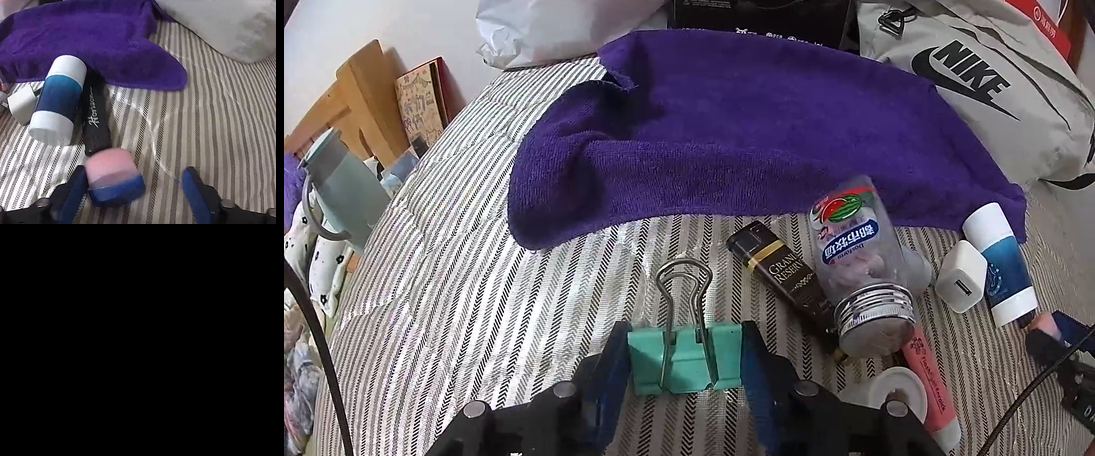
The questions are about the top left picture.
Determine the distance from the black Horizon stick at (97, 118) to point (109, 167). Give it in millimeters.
They're about 46 millimeters apart.
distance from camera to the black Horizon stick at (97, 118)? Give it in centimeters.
13.5 centimeters or so.
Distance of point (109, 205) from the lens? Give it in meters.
Roughly 0.100 meters from the viewpoint.
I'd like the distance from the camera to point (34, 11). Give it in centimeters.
Maybe 28.7 centimeters.
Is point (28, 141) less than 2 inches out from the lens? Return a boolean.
false
